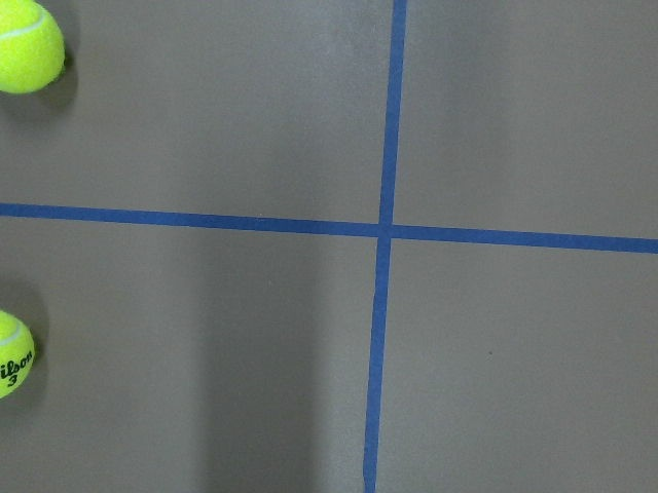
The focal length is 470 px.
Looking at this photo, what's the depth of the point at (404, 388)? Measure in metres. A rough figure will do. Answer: ~0.35 metres
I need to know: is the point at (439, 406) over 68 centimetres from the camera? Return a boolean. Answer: false
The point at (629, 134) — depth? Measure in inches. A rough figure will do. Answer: ~13 inches
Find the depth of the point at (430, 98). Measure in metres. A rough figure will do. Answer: ~0.35 metres
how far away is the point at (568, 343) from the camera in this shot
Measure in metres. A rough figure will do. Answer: ~0.34 metres
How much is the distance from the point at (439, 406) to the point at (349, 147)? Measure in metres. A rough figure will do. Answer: ~0.20 metres
